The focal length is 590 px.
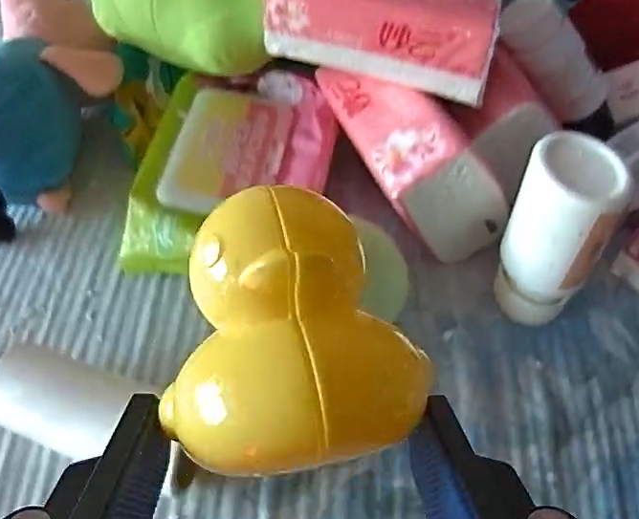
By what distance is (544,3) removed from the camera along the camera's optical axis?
12.48 inches

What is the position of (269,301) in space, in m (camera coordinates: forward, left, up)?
(0.105, 0.009, -0.008)

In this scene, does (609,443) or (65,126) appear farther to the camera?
(65,126)

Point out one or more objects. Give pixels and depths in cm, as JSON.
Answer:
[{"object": "blue pig plush", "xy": [14, 118], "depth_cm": 31.5}, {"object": "white paper roll", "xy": [43, 400], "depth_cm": 24.0}, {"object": "white bottle", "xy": [556, 214], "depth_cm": 25.1}]

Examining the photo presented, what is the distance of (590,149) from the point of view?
26.0cm

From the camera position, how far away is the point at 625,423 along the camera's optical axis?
280 mm

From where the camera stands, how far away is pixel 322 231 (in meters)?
0.112

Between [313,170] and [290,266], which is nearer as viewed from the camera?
[290,266]

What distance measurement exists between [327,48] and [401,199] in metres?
0.085

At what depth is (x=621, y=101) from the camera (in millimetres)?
358

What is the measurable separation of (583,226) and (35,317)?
0.973ft

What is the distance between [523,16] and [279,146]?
171mm

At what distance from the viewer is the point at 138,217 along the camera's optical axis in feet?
1.051

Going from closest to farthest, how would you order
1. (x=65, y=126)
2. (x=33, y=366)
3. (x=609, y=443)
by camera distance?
(x=33, y=366), (x=609, y=443), (x=65, y=126)

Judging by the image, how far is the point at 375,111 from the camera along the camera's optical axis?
30.6cm

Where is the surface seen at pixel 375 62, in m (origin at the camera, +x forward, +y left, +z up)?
(0.283, -0.029, 0.098)

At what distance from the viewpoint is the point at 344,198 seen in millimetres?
374

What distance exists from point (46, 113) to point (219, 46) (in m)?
0.118
